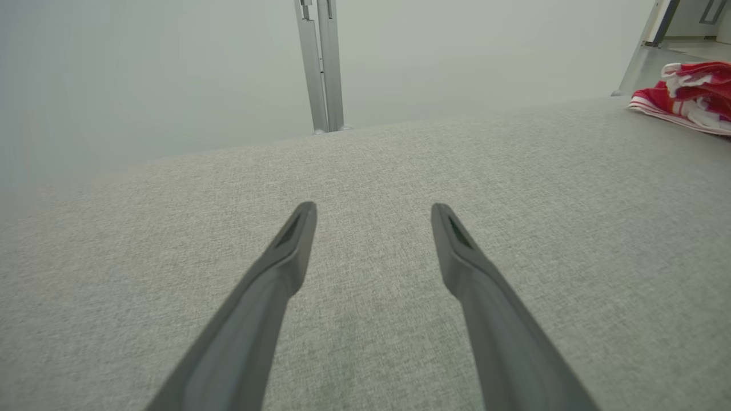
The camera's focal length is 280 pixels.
Estimate the camera's range to the metal post near (328, 62).
about 59.3 cm

Estimate the camera's range to the point at (146, 163).
about 30.0 cm

Estimate the camera's range to the point at (424, 111).
about 72.7 cm

Estimate the camera's range to the point at (473, 322).
about 7.4 cm

Estimate the camera's range to the point at (352, 313).
about 14.3 cm

Estimate the camera's range to the point at (525, 335).
about 6.0 cm

Determine the distance from the metal post near (328, 62) to the point at (614, 143).
about 51.5 cm

